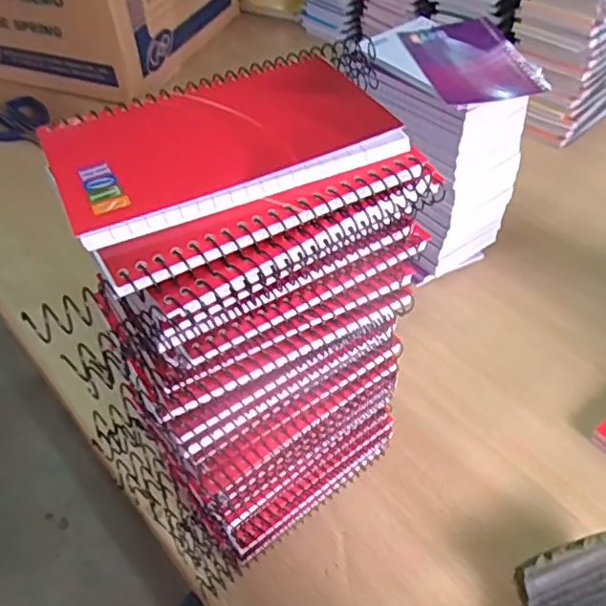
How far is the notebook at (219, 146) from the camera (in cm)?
24.5
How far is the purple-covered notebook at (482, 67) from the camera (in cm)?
47.9
